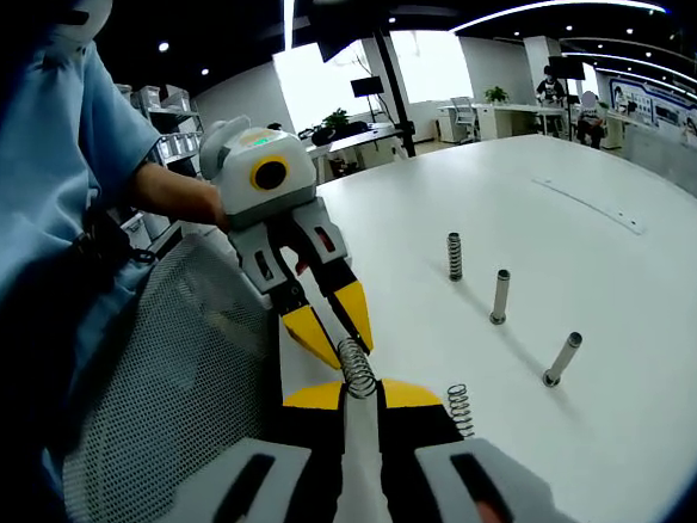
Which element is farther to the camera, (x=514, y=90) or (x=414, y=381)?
(x=514, y=90)

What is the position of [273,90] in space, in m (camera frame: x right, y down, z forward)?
(-1.360, -3.007, 3.558)

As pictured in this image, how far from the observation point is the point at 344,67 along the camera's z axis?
347.2cm

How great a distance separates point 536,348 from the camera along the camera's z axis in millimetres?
170

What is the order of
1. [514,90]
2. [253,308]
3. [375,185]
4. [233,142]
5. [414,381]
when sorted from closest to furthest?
[233,142] < [414,381] < [253,308] < [375,185] < [514,90]

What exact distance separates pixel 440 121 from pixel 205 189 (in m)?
4.935

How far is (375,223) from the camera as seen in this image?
455 mm

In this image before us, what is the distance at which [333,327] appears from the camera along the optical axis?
273 mm

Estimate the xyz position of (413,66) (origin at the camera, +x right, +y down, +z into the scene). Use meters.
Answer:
(1.156, -3.693, 3.584)

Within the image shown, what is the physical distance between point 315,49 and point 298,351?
4868 millimetres

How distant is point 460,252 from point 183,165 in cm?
324.9

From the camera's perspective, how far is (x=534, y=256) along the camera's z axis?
0.262 m

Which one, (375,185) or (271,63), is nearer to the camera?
(375,185)

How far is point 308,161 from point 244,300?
0.698 feet

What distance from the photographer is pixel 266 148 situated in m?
0.148

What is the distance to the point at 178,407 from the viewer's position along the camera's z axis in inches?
5.92

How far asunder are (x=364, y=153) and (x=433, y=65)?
115.93 inches

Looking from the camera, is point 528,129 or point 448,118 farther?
point 448,118

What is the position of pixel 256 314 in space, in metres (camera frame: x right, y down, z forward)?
(-0.121, 0.069, 0.308)

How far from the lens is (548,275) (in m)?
0.229

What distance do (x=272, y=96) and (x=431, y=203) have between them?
4.481m

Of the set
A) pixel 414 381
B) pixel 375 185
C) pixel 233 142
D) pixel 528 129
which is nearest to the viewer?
pixel 233 142

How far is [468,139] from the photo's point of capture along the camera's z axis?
3.645m
